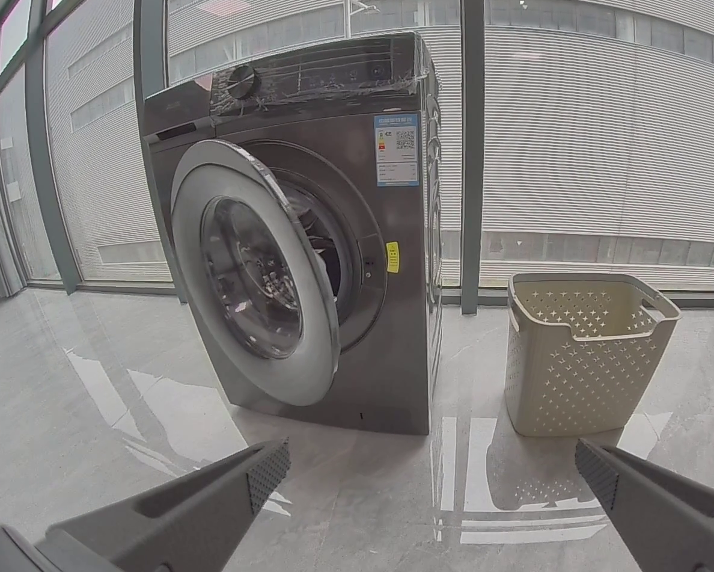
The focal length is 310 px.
need distance point (214, 91) to point (414, 458)
Use mm.
Answer:
They're about 871 mm apart.
Say the depth of point (582, 192). Use mm.
Answer:
Roughly 976 mm.
Tell me if point (164, 299) is nearer to the camera than 1000 mm.
Answer:
Nope
How far does the camera sit from point (662, 138), in mm?
Answer:
Looks like 765 mm.
Is point (323, 447) or point (214, 91) the nearer one?
Answer:
Should be point (214, 91).
which is nearer, point (597, 546) or point (414, 458)
Answer:
Point (597, 546) is nearer.
